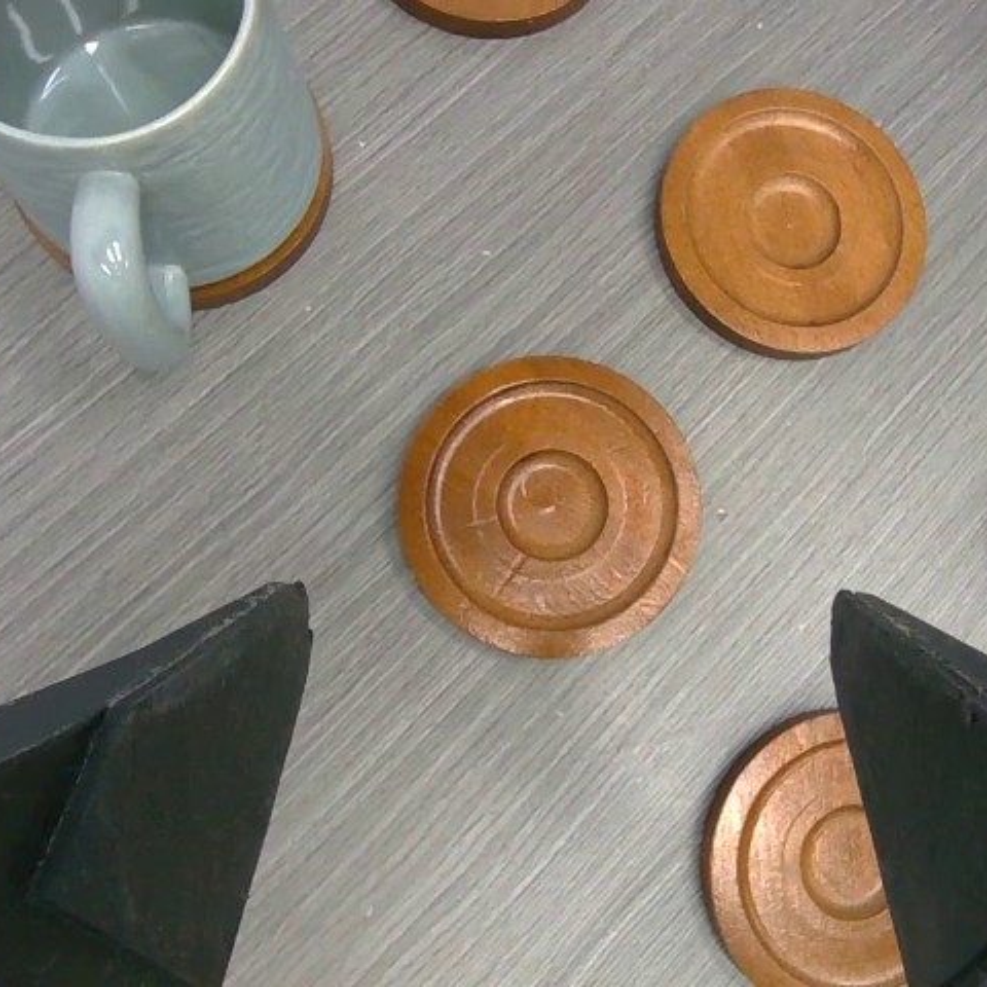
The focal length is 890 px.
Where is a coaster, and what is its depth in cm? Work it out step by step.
Position in the image: (547, 478)
Edges: (399, 507), (700, 507)
Span in the image = 700 - 399 = 301 px
Physical span ≈ 10.8 cm
Distance from the camera = focal length * physical span / span in the image = 890 * 10.8 / 301 = 31.9 cm
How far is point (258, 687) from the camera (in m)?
0.127
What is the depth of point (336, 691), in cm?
31.0
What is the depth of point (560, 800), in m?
0.317
